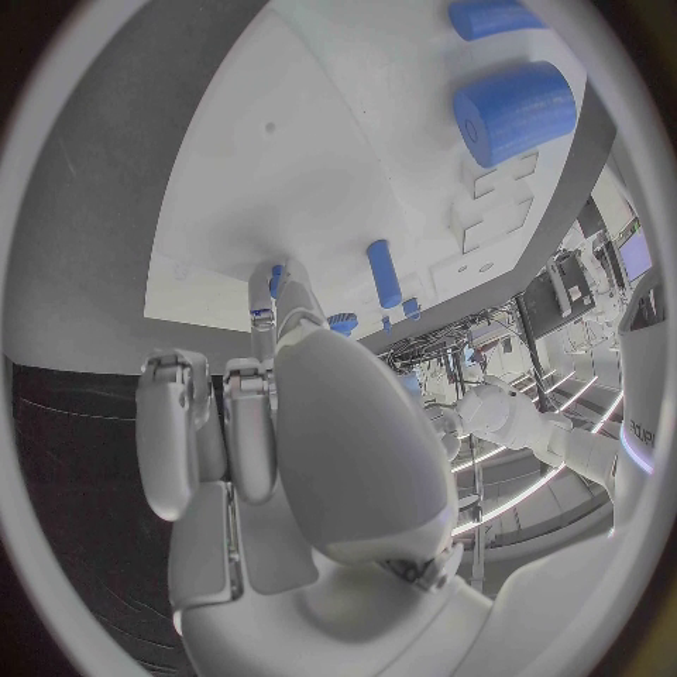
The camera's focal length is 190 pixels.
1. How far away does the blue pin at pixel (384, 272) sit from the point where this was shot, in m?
0.126
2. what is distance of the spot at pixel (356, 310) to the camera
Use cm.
27.6
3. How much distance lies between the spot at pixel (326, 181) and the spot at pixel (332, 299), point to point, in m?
0.131
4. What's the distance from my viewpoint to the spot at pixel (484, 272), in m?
0.230
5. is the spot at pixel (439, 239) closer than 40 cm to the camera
Yes.
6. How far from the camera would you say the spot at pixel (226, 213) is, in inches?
3.4
